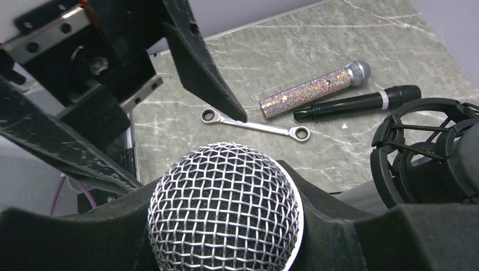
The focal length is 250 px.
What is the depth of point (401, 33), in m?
0.549
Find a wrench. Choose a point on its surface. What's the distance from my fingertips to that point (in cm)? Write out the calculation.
Where the fingertips would meet: at (234, 165), depth ≈ 14.9 cm
Wrench: at (212, 116), depth ≈ 53.5 cm
Forward = object depth − fingertip depth = 53.5 − 14.9 = 38.6 cm
Right of the fingertips ≈ -6.3 cm
Down from the fingertips ≈ -5.9 cm
Total distance = √(forward² + right² + down²) = √(38.6² + (-6.3)² + (-5.9)²) = 39.6 cm
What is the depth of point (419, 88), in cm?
45.4
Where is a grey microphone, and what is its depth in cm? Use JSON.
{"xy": [226, 215], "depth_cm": 7.0}
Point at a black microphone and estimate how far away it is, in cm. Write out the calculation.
Position in the image: (388, 99)
Opposite edges: (295, 119), (420, 91)
Size in the image = √((420 − 295)² + (119 − 91)²) = 128 px
True size ≈ 23.3 cm
Distance = focal length × true size ÷ size in the image = 250 × 23.3 ÷ 128 = 45.5 cm
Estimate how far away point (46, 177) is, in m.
0.528
